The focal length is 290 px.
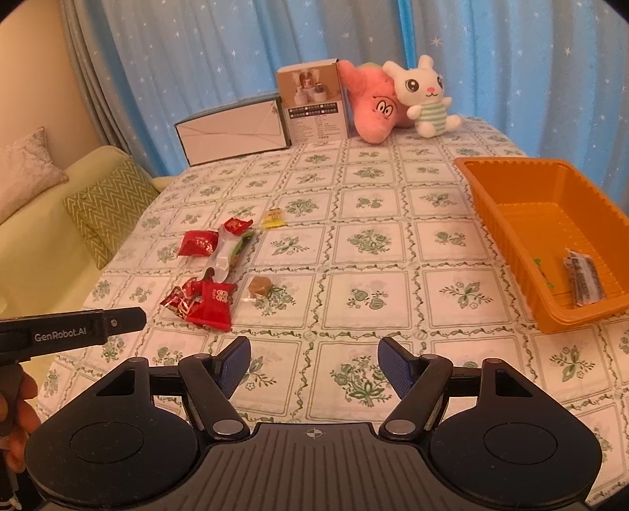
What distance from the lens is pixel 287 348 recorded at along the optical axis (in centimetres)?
26.6

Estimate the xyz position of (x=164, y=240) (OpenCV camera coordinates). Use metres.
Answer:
(-0.253, -0.054, 0.452)

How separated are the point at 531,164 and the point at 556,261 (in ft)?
0.508

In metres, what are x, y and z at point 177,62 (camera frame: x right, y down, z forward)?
(-0.541, -0.838, 0.860)

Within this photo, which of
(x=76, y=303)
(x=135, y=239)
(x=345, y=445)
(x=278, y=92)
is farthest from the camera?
(x=76, y=303)

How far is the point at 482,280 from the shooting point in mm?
273

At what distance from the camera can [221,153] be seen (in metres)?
0.651

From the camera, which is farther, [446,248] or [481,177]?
[481,177]

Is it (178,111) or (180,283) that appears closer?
(180,283)

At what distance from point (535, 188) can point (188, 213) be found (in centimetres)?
57.9

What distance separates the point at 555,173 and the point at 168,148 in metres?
1.474

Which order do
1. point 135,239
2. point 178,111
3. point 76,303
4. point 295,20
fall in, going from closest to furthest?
point 135,239 → point 295,20 → point 76,303 → point 178,111

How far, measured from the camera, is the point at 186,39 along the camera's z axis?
770 millimetres

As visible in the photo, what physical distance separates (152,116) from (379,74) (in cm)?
110.6

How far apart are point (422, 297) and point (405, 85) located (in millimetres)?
467

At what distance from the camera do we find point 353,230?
1.216ft

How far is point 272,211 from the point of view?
16.68 inches

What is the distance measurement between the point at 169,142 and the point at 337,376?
54.22 inches

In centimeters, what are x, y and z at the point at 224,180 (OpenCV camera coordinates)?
(-18.2, -18.9, 56.4)

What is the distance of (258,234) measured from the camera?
0.406 metres

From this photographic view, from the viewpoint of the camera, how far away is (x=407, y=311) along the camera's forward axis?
0.269m

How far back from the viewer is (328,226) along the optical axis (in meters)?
0.387
